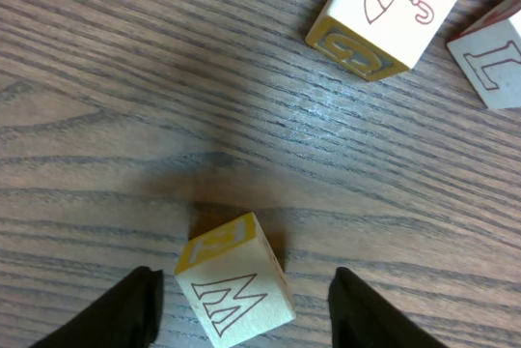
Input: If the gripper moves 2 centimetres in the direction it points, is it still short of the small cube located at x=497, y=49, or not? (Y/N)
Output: Y
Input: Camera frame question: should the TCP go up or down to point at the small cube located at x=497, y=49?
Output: up
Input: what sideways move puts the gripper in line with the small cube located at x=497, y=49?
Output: right 8.3 centimetres
